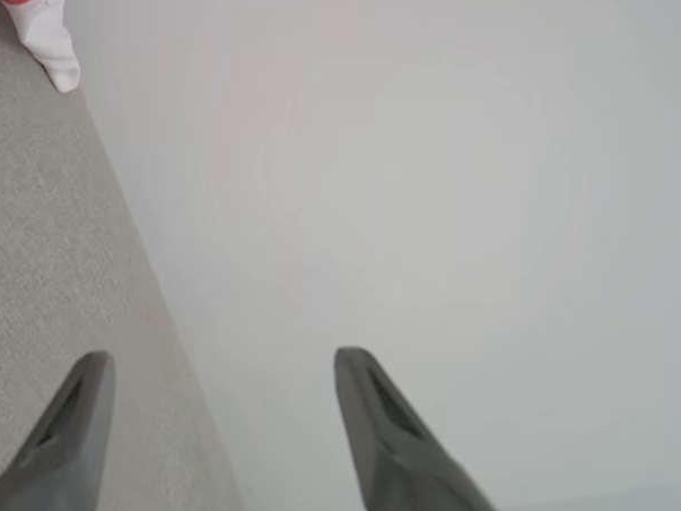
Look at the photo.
In the real scene, the surface at (680, 105) and the surface at (189, 137) are separated by 45.6 cm, point to point.
When the surface at (584, 336) and the surface at (189, 137) are compared by camera distance, the farther is the surface at (584, 336).
Of the surface at (88, 22) and the surface at (473, 157), the one farther from the camera is the surface at (473, 157).
